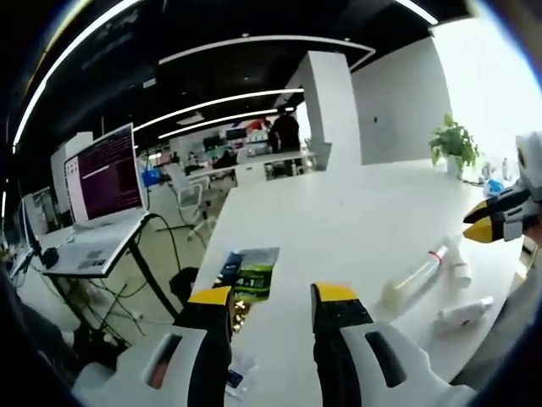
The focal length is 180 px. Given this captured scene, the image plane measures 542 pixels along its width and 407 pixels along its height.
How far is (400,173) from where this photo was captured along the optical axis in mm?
877

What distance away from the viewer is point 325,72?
238.5cm

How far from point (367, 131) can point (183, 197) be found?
11.396 ft

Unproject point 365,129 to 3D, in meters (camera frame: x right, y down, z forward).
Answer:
(1.861, -1.513, 3.115)

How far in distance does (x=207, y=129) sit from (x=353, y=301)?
509.7 cm

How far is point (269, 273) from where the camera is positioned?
326mm

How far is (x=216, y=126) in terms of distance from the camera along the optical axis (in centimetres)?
442.9

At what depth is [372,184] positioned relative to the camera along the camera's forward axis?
751 millimetres

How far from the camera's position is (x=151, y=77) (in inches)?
9.38

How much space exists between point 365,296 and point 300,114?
494.7cm

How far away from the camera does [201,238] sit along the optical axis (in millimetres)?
2109

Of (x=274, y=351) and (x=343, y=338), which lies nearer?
(x=343, y=338)

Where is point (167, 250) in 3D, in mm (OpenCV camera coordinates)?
(-1348, 592, 1920)

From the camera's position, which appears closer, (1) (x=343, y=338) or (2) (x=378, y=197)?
(1) (x=343, y=338)

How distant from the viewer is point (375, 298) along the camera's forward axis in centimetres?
21.6

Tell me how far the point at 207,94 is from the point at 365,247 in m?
4.800

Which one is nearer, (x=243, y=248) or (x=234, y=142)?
(x=243, y=248)
